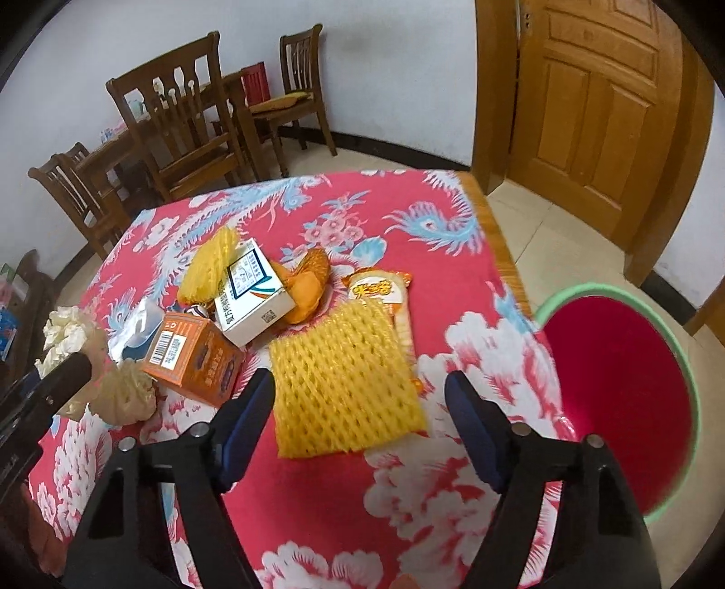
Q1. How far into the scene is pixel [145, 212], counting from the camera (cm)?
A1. 38.9cm

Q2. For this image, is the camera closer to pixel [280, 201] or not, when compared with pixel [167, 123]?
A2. yes

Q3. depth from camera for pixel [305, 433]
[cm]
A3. 13.5cm

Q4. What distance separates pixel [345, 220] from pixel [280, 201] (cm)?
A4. 10.1cm

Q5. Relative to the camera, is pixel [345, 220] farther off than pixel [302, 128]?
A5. no

